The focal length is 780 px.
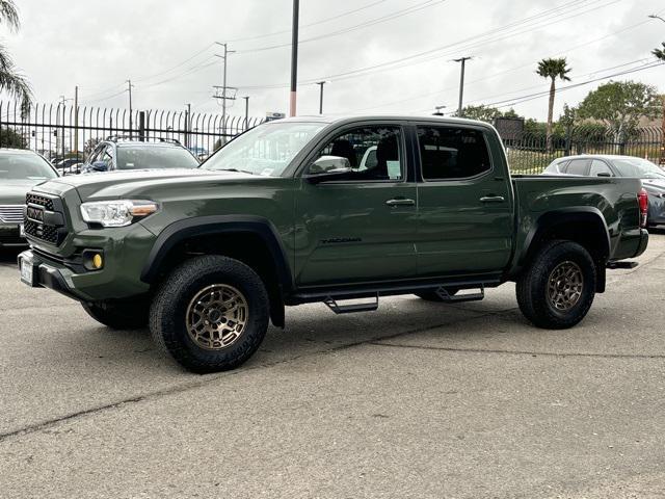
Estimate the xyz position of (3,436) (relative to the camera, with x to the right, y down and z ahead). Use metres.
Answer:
(-1.73, 0.98, 4.08)

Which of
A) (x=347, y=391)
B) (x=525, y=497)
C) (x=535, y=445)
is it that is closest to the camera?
(x=525, y=497)

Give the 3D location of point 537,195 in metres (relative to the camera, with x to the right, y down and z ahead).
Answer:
(1.79, -0.47, 6.78)

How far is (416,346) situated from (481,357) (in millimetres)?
562

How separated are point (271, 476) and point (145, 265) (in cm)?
196

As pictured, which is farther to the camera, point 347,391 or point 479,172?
point 479,172

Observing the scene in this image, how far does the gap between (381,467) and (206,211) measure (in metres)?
2.27

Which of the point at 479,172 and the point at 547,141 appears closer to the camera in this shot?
the point at 479,172

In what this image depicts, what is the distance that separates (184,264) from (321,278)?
3.46ft

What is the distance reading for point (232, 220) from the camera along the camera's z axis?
5293 millimetres

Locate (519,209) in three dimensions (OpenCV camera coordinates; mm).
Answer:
(1603, -344, 6664)

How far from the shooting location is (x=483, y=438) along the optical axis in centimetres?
420

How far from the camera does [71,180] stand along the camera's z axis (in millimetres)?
5438

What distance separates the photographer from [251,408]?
462 centimetres

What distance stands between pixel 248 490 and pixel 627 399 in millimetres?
2696

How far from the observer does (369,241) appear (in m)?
5.90

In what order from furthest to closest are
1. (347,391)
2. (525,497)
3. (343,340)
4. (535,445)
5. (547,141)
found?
(547,141)
(343,340)
(347,391)
(535,445)
(525,497)

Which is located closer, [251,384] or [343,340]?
[251,384]

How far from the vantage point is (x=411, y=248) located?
241 inches

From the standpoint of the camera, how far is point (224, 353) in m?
5.34

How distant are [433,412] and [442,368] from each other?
3.38 ft

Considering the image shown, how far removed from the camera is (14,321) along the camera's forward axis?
22.6 feet

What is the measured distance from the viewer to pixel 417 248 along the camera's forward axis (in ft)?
20.1
